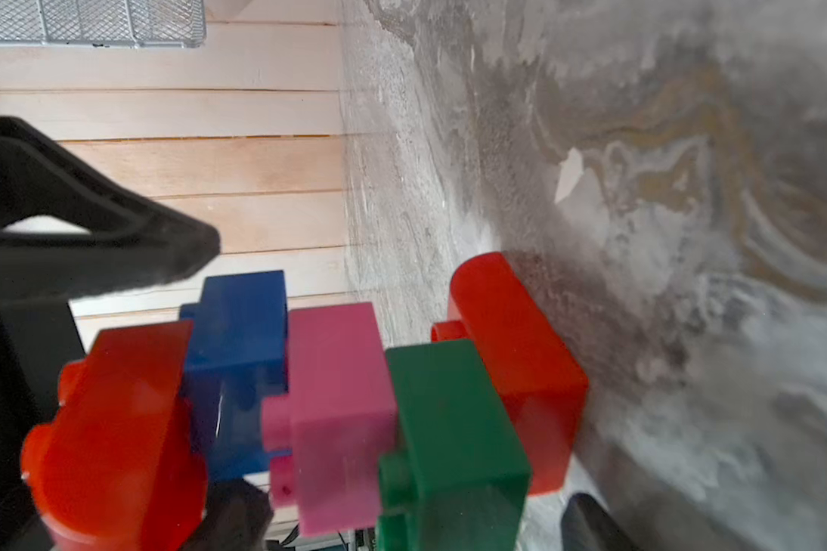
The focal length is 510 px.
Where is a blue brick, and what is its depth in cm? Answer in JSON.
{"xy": [233, 371], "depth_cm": 9.5}
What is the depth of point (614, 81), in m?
0.085
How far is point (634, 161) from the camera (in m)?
0.081
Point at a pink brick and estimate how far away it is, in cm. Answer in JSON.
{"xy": [334, 416], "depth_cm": 8.7}
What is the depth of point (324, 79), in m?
0.572
